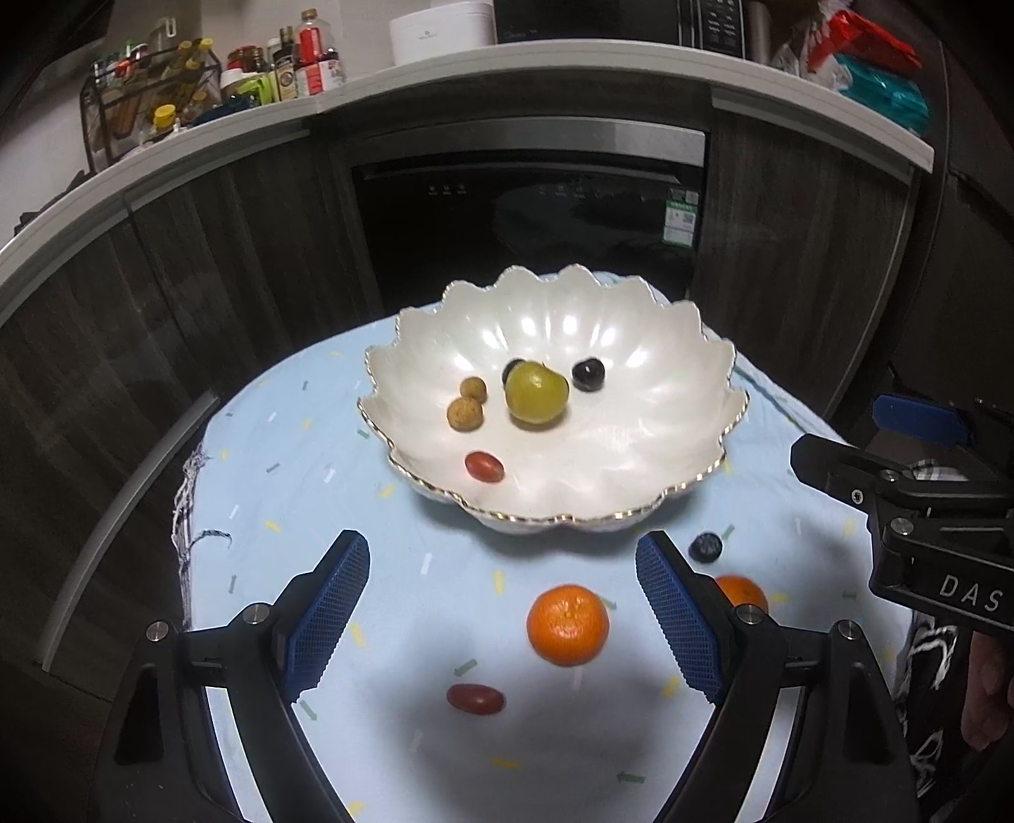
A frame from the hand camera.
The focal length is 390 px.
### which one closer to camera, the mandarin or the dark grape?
the mandarin

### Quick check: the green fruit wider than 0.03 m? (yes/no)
yes

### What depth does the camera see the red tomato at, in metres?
0.266 m

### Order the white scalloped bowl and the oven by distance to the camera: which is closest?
the white scalloped bowl

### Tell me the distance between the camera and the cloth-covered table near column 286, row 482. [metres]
0.290 m

